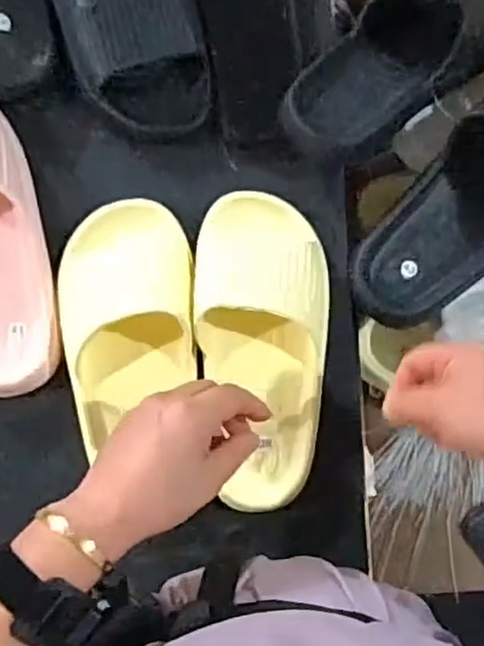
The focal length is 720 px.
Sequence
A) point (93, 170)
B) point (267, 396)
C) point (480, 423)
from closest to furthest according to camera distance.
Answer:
point (480, 423)
point (267, 396)
point (93, 170)

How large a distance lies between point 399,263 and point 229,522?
253 millimetres

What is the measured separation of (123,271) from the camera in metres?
0.59

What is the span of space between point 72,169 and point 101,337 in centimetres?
15.1

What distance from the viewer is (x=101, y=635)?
15.39 inches

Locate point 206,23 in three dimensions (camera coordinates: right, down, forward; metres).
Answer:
(-0.023, -0.235, 0.632)

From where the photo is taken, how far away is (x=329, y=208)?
61.2 centimetres

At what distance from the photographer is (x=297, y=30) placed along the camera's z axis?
25.92 inches

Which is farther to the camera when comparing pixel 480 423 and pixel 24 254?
pixel 24 254

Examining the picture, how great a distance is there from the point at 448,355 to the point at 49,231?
34.3 centimetres

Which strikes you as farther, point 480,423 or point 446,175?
point 446,175

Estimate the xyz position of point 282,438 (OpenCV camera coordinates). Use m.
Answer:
(0.033, 0.092, 0.551)

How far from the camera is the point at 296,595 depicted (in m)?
0.43

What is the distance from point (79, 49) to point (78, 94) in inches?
1.34

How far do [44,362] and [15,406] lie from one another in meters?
0.04

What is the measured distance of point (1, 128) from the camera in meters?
0.61

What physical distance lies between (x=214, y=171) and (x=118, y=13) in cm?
13.9

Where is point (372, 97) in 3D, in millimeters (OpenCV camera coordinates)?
(110, -179, 609)

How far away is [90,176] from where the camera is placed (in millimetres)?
628

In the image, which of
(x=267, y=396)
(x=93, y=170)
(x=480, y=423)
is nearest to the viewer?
(x=480, y=423)

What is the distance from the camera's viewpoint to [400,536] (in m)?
0.64

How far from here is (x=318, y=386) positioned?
1.827 feet
